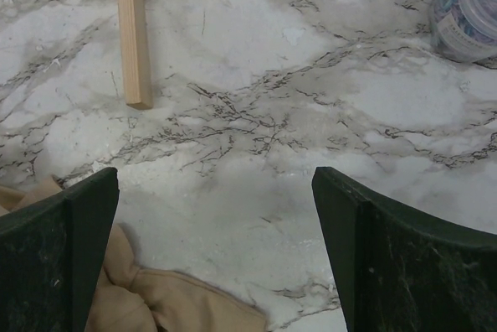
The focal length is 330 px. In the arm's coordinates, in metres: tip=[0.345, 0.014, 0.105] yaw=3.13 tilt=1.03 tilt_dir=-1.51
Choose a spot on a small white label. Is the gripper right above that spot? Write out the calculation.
Small white label: at (451, 33)
Going straight down, the gripper lands at: (234, 176)
Gap right in the picture ≈ 0.144 m
Gap up in the picture ≈ 0.089 m
Picture right, in the arm's axes = (cos(yaw), sin(yaw)) = (cos(3.13), sin(3.13)) = (-1.000, 0.012)
Picture up, in the arm's axes = (-sin(yaw), cos(yaw)) = (-0.012, -1.000)
Move = gap right × picture right + gap up × picture up = 0.144 × (-1.000, 0.012) + 0.089 × (-0.012, -1.000) = (-0.145, -0.087) m
Target = tip + move = (0.345, 0.014) + (-0.145, -0.087) = (0.200, -0.073) m
Distance to move = √((-0.145)² + (-0.087)²) = 0.169 m
Lined up (within 0.02 m)? 0.169 ≥ 0.02, so no
